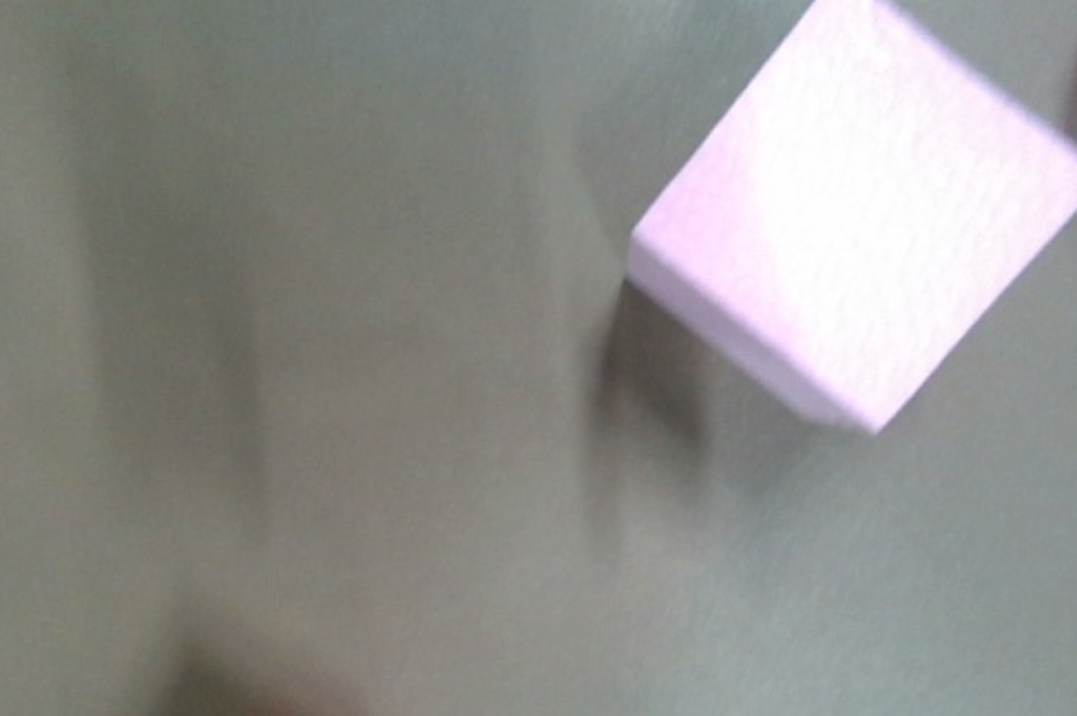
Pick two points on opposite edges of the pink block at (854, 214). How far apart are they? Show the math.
Physical size: about 5.9 cm
Opposite edges: (726, 113), (981, 315)
Apparent size = sqrt((981 - 726)^2 + (315 - 113)^2) = 325 px
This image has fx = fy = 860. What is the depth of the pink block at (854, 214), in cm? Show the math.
Depth = focal length * physical size / apparent size = 860 * 5.9 / 325 = 15.6 cm
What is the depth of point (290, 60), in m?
0.22
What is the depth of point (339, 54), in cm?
22.2
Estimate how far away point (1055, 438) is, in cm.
21.4
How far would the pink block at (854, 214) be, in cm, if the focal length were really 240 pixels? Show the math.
Depth = focal length * physical size / apparent size = 240 * 5.9 / 325 = 4.4 cm
